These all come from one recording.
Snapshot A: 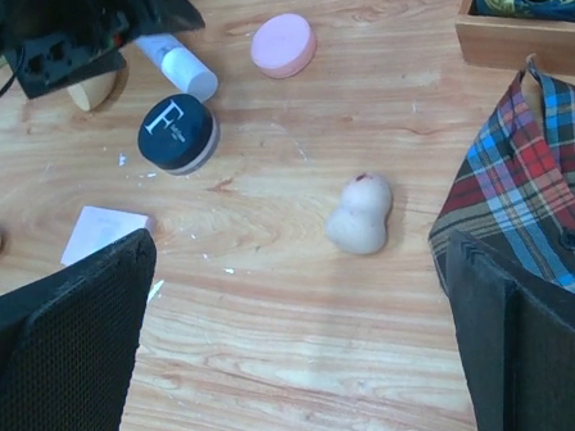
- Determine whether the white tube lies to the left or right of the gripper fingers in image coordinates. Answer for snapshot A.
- Left
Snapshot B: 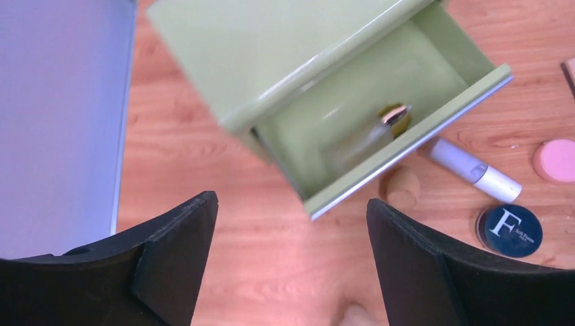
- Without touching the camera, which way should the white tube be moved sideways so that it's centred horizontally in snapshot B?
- Left
